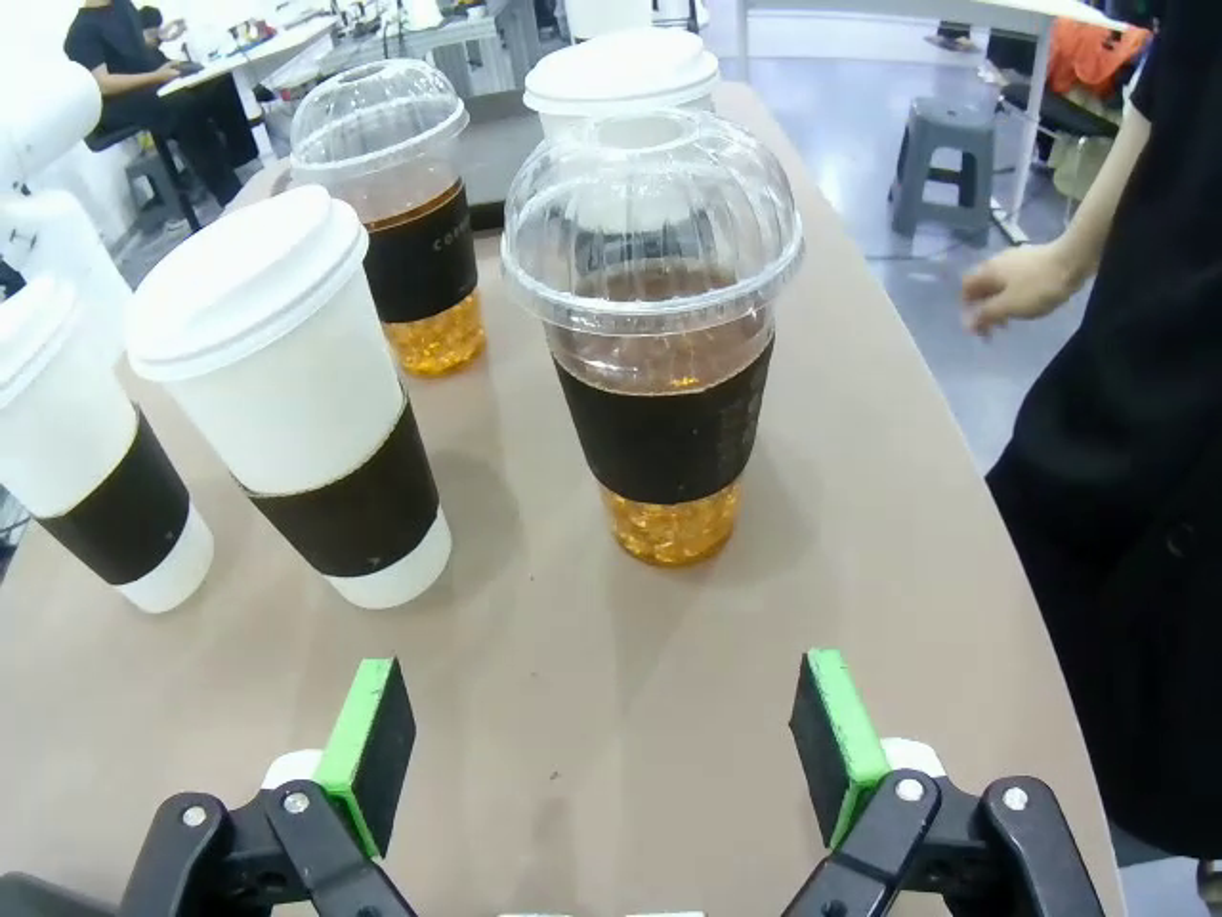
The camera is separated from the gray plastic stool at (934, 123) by 1784 mm.
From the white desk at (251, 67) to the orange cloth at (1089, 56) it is 2998 mm.
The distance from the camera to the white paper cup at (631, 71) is 256 mm.
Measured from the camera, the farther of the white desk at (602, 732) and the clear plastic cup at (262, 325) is the white desk.
